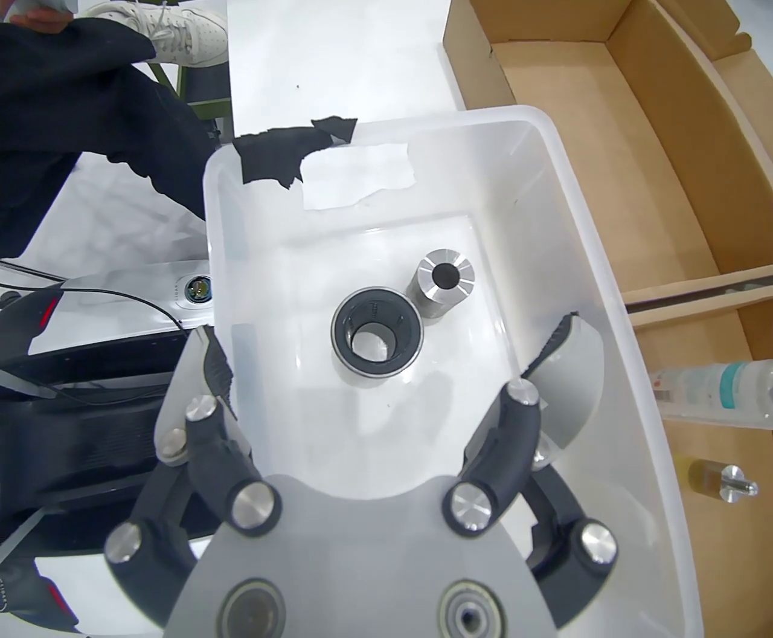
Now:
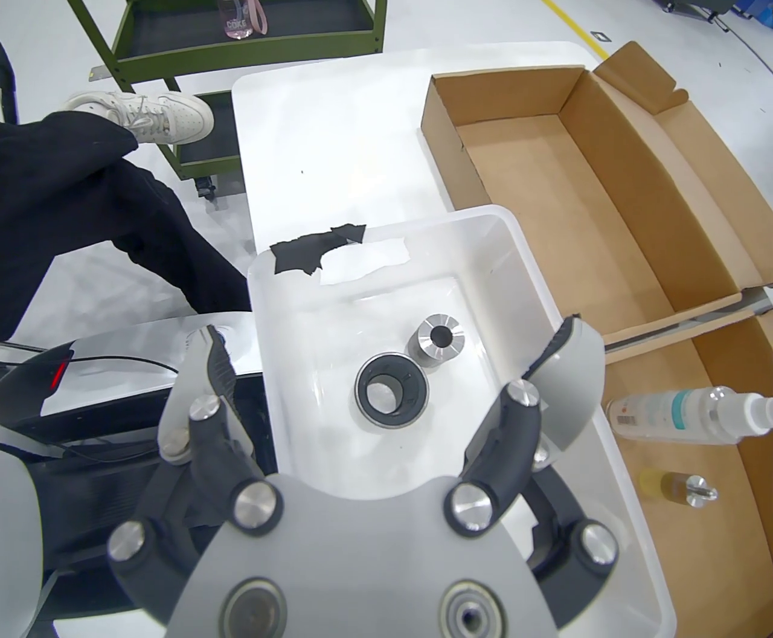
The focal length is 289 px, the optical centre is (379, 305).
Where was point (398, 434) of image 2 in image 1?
[386, 389]
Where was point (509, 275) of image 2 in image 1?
[538, 203]
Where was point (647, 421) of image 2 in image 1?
[685, 398]
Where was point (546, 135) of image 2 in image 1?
[590, 62]
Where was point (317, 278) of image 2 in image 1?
[298, 197]
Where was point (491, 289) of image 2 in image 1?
[511, 227]
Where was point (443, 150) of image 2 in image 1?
[466, 64]
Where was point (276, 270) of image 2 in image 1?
[245, 179]
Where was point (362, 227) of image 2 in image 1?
[352, 121]
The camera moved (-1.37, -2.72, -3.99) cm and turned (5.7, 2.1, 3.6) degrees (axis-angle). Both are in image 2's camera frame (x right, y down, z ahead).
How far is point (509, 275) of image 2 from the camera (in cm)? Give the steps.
Same point in image 1: (538, 203)
Lens distortion: small
With the camera's turn undone = (538, 203) rotated by (-5.7, -2.1, -3.6) degrees = (514, 227)
Parallax in y = 227 - 275 = -48 px
Pixels from centre = 227 - 305 = -78 px
Depth = (focal length * move down - pixels from centre * move ahead) / parallax = (289 * (-2.72) - (-78) * (-3.99)) / (-48) = (-786.08 - 311.22) / (-48) = -1097.3 / (-48) = 22.9 cm
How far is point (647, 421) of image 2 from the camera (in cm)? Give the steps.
Same point in image 1: (685, 398)
Lens distortion: too large to triangulate
Depth by eye ≈ 21.5 cm
